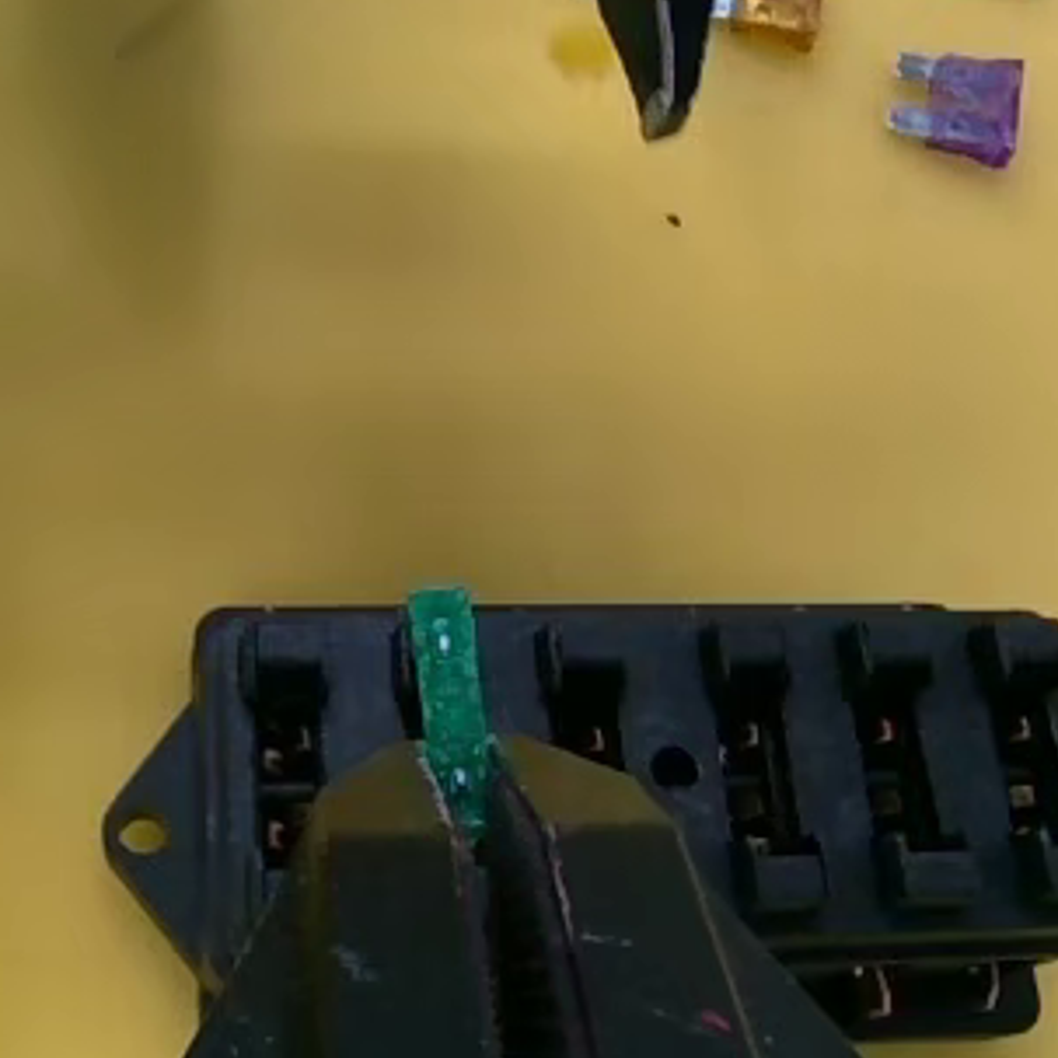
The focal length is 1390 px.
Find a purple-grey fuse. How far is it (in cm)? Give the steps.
Position in the image: (972, 116)
Edges: (896, 105), (1018, 114)
Apparent size = sqrt((1018 - 896)^2 + (114 - 105)^2) = 122 px
Physical size ≈ 1.8 cm
Distance = focal length * physical size / apparent size = 1390 * 1.8 / 122 = 20.5 cm
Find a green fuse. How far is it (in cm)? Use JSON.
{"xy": [445, 630], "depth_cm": 11.3}
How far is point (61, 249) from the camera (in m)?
0.17
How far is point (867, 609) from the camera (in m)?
0.15
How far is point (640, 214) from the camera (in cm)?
18.9
